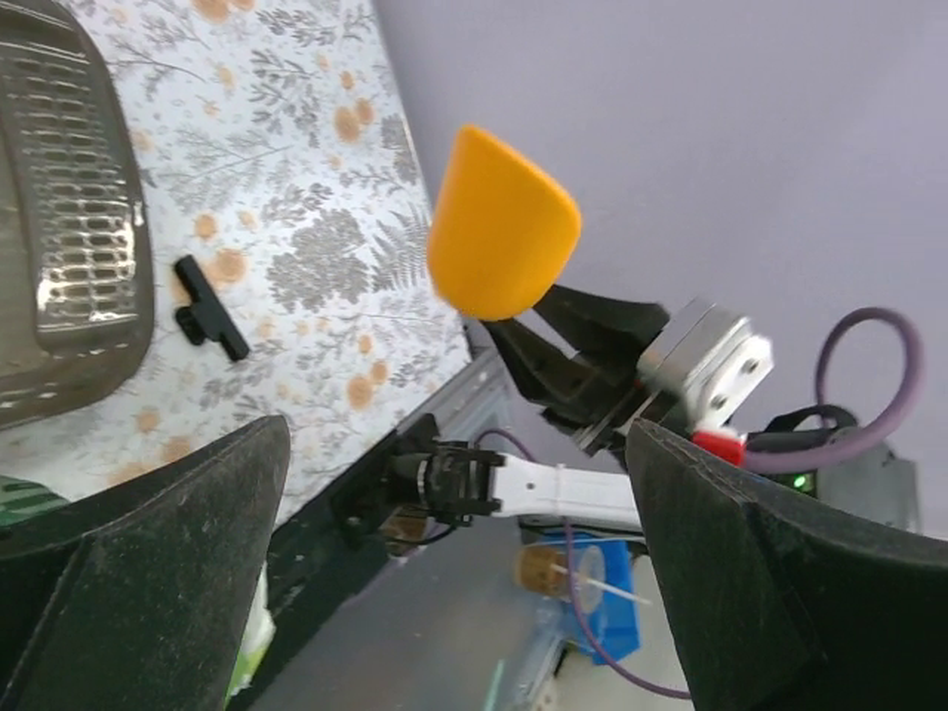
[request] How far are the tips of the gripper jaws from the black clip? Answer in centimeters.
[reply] ~40.1 centimeters
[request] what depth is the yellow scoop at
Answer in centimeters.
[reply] ~20.5 centimeters
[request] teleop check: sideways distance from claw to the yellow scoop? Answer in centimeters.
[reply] Right: 1.6 centimeters
